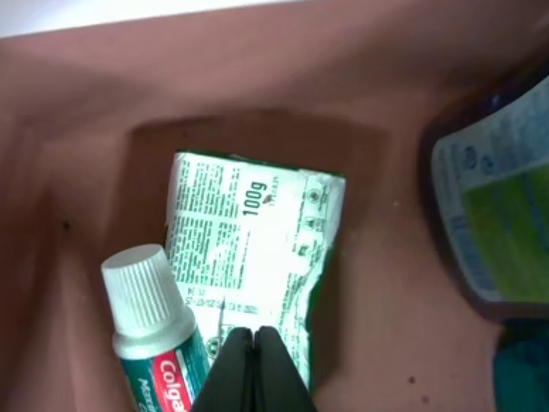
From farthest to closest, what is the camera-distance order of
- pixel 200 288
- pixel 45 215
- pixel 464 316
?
1. pixel 464 316
2. pixel 45 215
3. pixel 200 288

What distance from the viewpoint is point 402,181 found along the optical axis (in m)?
0.185

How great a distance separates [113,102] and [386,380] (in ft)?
0.454

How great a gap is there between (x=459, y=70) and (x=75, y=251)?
15.6 cm

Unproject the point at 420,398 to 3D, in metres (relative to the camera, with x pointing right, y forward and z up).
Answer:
(0.054, 0.174, -0.071)

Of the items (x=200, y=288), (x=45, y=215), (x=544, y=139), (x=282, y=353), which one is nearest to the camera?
(x=282, y=353)

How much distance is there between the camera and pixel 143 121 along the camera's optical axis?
0.168 meters

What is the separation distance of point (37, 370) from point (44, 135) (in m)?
0.079

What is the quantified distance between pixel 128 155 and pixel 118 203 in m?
0.019

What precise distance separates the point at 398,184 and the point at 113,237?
0.112 meters

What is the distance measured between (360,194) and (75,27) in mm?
119

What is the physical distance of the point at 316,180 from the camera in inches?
5.73

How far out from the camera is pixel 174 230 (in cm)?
14.0

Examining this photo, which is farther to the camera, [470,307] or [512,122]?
[470,307]

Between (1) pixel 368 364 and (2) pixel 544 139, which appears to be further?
(1) pixel 368 364

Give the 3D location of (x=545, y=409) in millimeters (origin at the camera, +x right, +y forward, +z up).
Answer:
(87, 152, -65)

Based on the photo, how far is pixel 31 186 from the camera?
150 mm

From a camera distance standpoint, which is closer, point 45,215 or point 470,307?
point 45,215

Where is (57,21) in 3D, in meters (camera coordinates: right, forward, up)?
(-0.047, 0.096, 0.040)

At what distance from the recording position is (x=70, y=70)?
11.8cm

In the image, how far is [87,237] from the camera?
0.555ft

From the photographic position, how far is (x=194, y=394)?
4.50 inches

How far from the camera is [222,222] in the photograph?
140mm
